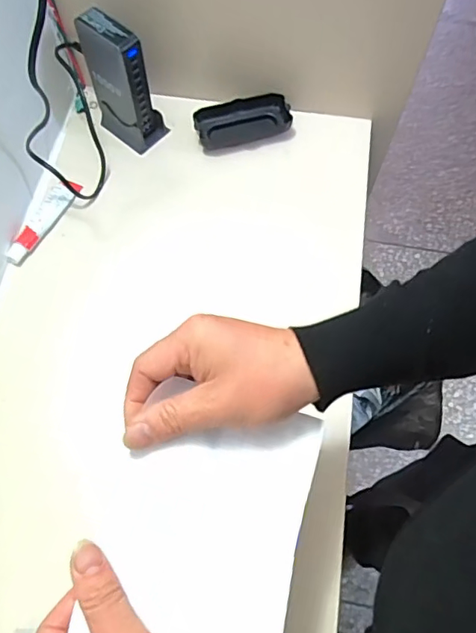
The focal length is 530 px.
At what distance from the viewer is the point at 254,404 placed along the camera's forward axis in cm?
30.8

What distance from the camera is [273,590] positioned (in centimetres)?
32.5

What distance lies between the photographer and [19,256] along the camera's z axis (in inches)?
21.66

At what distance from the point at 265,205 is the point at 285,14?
0.214m

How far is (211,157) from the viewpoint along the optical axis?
620mm

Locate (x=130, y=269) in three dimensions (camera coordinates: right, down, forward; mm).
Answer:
(-124, -55, 599)

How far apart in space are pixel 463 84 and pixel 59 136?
1735mm

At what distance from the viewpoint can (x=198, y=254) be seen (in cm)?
63.8

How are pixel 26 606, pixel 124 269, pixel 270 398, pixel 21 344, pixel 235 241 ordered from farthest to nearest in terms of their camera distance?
1. pixel 235 241
2. pixel 124 269
3. pixel 21 344
4. pixel 26 606
5. pixel 270 398

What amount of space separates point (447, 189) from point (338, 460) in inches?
55.25

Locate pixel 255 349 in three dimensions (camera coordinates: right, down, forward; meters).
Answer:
(0.010, 0.019, 0.312)

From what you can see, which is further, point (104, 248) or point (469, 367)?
point (104, 248)

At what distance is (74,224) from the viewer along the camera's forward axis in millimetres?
574

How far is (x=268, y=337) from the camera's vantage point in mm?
320

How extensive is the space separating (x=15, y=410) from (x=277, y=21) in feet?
1.634

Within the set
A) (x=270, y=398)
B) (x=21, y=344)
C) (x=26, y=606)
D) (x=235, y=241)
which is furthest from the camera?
(x=235, y=241)

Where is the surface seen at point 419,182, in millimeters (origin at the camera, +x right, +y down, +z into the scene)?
(571, -424, 1653)

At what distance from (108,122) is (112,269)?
0.183 meters

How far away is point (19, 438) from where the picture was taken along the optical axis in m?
0.510

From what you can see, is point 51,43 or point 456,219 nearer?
point 51,43

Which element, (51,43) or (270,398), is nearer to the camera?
(270,398)

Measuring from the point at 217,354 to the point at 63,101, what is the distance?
18.45 inches

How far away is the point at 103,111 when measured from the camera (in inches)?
23.98
